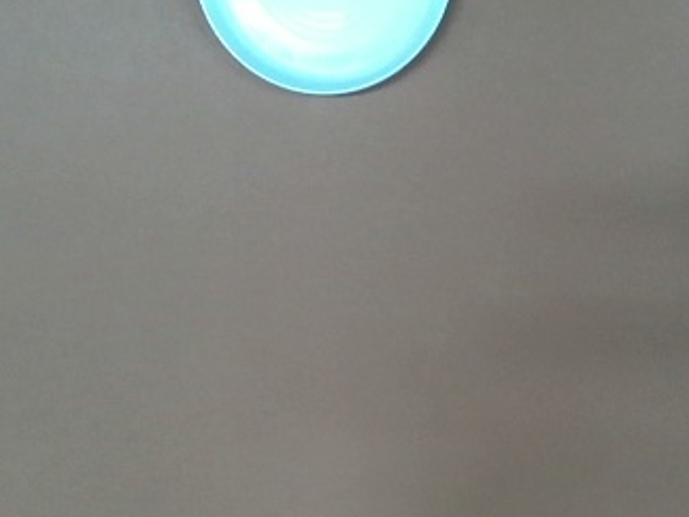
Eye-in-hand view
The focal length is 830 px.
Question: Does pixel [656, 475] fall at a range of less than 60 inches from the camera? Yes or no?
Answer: Yes

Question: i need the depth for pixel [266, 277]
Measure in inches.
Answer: 25.6 inches

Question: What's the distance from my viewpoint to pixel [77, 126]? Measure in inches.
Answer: 25.4 inches

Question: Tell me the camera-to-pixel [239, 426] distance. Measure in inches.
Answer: 26.7 inches

